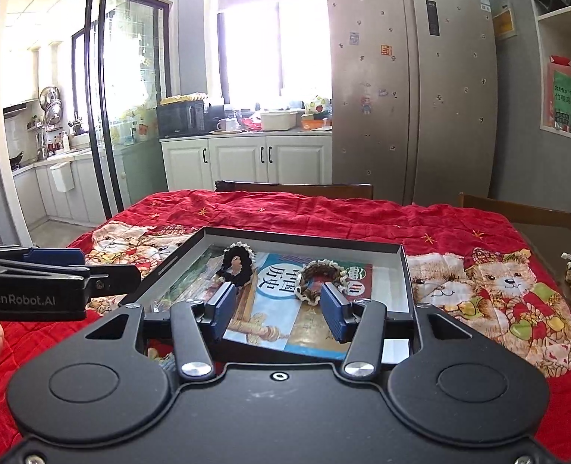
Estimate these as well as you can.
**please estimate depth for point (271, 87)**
205.9 cm

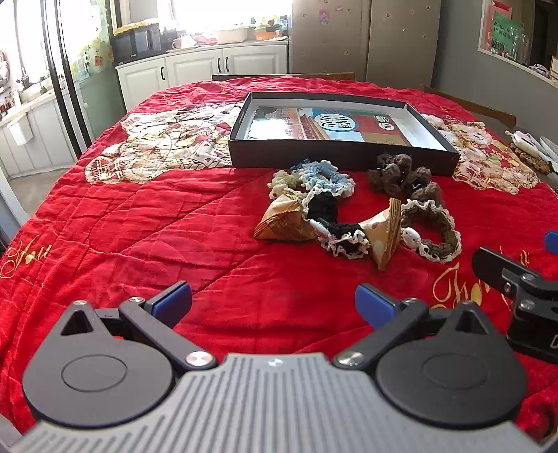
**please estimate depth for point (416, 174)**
26.0 cm

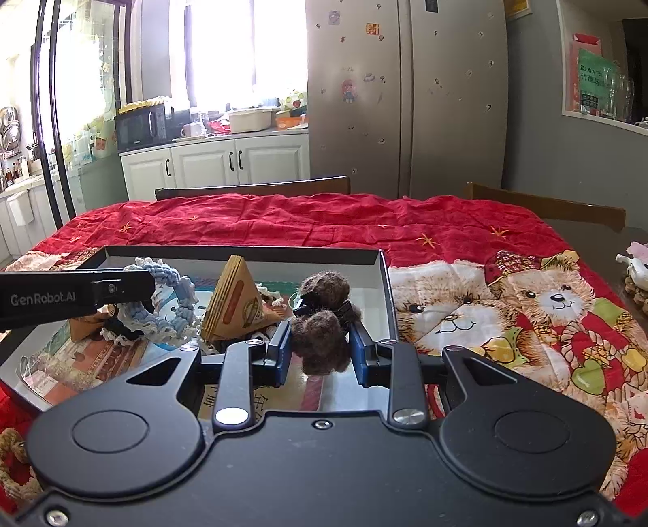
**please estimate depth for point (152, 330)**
16.9 cm

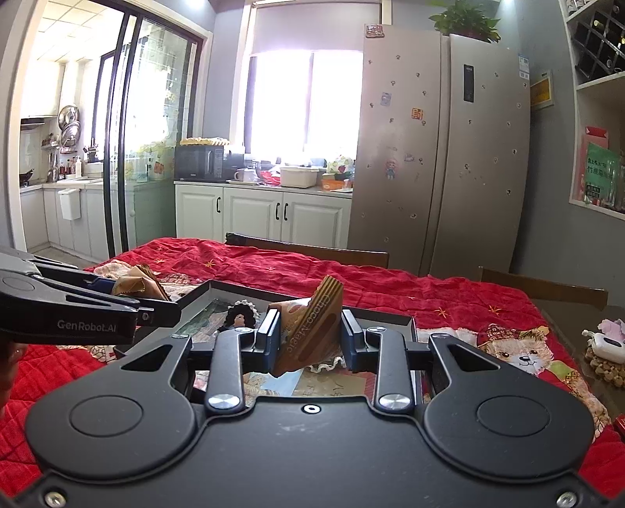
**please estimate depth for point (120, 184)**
161.9 cm

